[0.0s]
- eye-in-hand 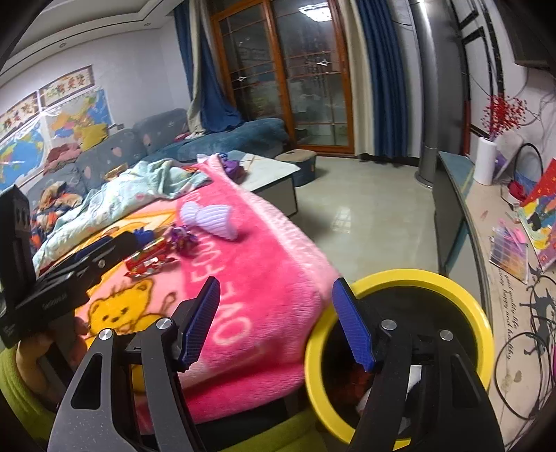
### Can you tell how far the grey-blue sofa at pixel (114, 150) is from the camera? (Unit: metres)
1.91 meters, roughly.

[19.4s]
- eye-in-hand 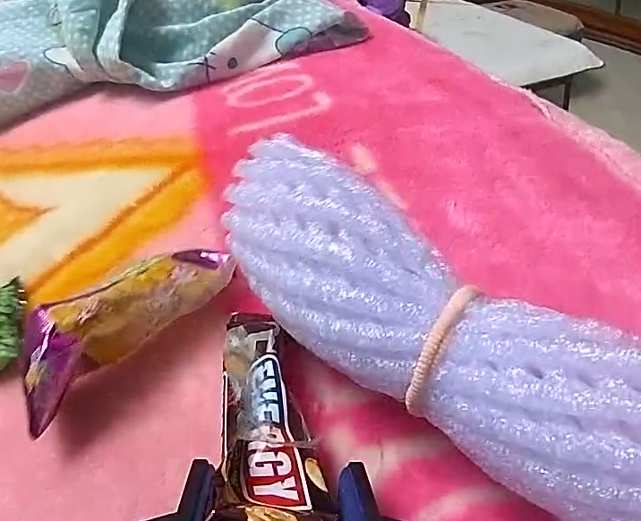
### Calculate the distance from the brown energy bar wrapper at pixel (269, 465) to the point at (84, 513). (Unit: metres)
I'd say 0.05 meters.

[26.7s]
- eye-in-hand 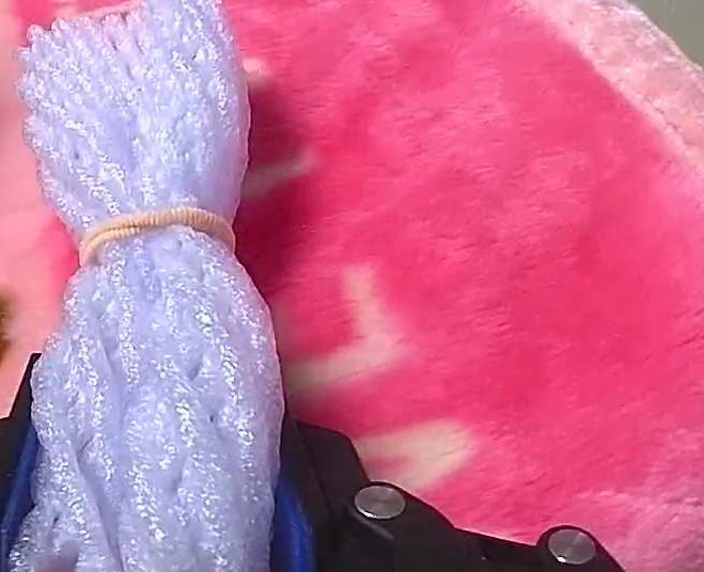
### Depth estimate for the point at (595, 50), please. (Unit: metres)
0.18 meters.

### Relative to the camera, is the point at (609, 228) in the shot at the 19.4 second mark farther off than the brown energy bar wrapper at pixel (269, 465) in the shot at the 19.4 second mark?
Yes

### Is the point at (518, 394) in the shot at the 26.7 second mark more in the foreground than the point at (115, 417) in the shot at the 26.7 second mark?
No

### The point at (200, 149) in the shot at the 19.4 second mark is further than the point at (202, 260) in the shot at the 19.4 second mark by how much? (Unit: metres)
The point at (200, 149) in the shot at the 19.4 second mark is 0.08 meters farther back.

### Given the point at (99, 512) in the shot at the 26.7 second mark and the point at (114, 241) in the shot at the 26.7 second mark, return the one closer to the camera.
The point at (99, 512) in the shot at the 26.7 second mark is nearer the lens.

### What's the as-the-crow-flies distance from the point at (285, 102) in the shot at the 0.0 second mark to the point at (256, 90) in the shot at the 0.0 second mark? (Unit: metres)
Roughly 0.47 meters.

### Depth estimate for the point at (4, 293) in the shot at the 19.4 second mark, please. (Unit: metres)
That's 0.18 meters.

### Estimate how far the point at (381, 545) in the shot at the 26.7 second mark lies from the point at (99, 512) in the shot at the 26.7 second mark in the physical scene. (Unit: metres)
They're about 0.04 meters apart.

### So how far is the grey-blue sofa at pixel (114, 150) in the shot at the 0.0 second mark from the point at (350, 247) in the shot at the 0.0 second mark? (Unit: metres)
2.71 meters

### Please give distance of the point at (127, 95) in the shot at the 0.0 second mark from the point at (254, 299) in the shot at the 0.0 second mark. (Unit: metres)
About 3.41 meters apart.

